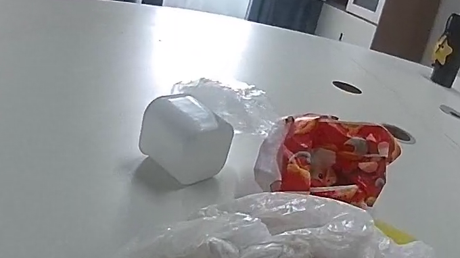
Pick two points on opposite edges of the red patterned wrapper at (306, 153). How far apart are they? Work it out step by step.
Real size ≈ 12.1 cm
Endpoints: (260, 145), (387, 169)
Size in the image = sqrt((387 - 260)^2 + (169 - 145)^2) = 129 px
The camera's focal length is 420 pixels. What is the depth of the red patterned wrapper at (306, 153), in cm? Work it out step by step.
Distance from the camera = focal length * real size / size in the image = 420 * 12.1 / 129 = 39.4 cm
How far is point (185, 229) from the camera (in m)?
0.22
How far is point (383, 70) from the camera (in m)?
1.01
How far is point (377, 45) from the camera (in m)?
2.37
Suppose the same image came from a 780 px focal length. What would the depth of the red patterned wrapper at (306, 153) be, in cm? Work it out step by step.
Distance from the camera = focal length * real size / size in the image = 780 * 12.1 / 129 = 73.2 cm
